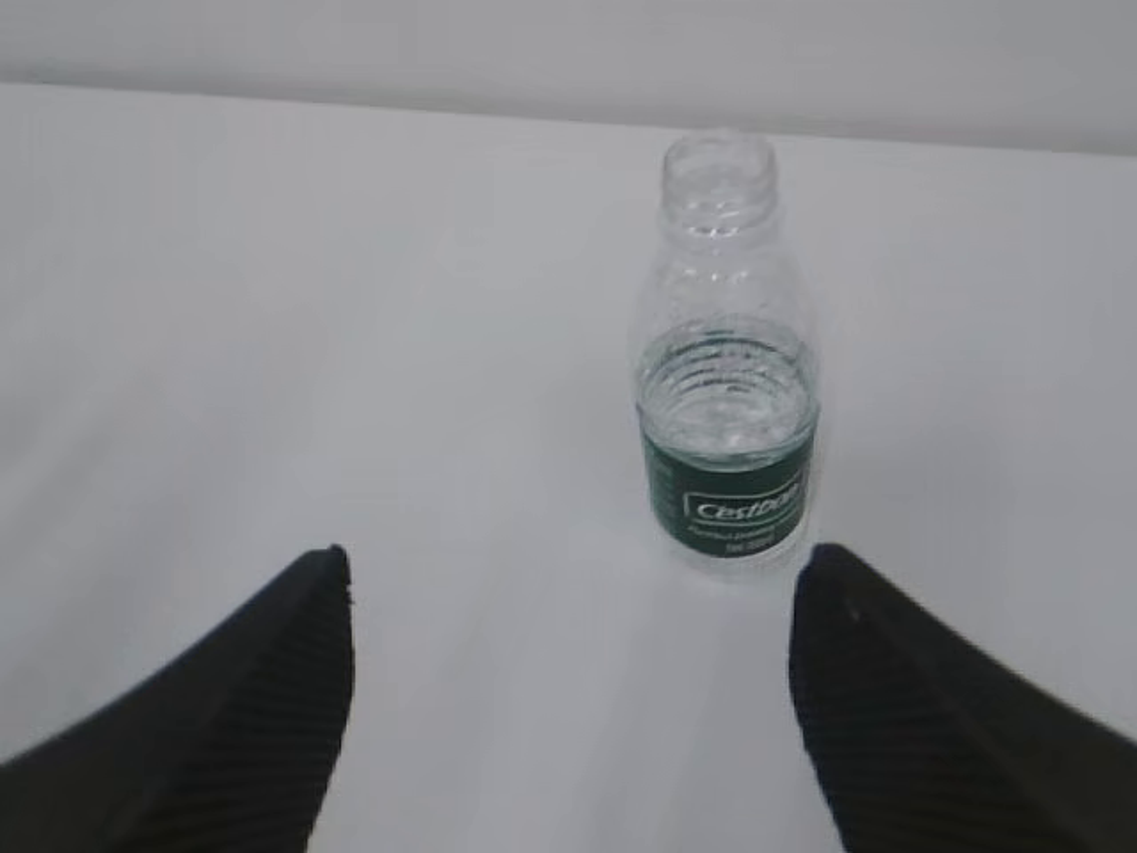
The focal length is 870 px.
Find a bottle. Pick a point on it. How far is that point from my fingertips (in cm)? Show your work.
Where the fingertips would meet: at (563, 577), depth ≈ 12.1 cm
Bottle: at (731, 398), depth ≈ 26.3 cm
Ahead = object depth - fingertip depth = 26.3 - 12.1 = 14.2 cm
Right of the fingertips ≈ 4.9 cm
Down from the fingertips ≈ -2.4 cm
Total distance = √(ahead² + right² + down²) = √(14.2² + 4.9² + (-2.4)²) = 15.2 cm
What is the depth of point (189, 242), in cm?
53.1
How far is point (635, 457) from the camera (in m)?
0.380
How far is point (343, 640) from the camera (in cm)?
11.4
